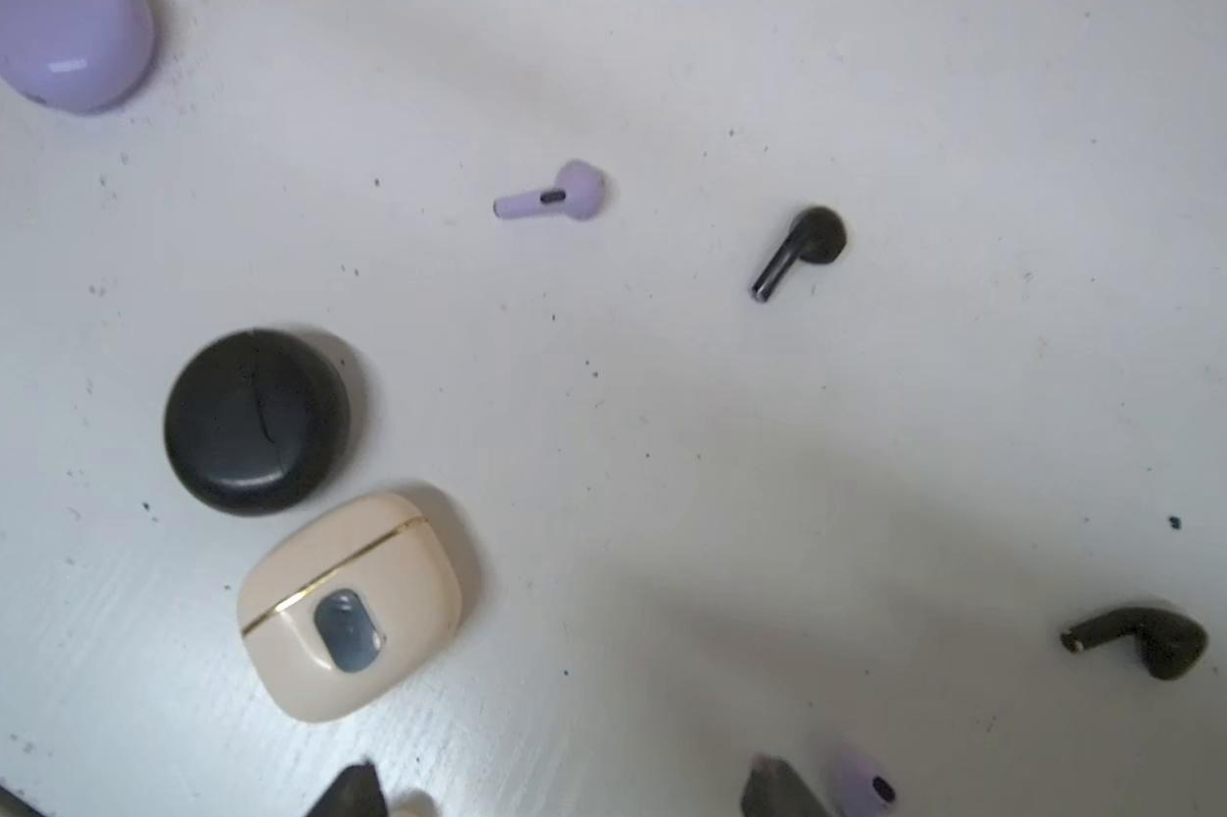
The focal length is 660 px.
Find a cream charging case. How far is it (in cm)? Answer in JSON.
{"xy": [355, 598], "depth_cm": 16.7}
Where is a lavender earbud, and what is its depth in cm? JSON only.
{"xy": [860, 787], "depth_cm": 17.1}
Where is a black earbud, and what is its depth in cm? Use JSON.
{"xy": [1168, 634], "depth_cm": 17.3}
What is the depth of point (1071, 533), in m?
0.19
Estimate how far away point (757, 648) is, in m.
0.18
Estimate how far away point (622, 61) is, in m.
0.22
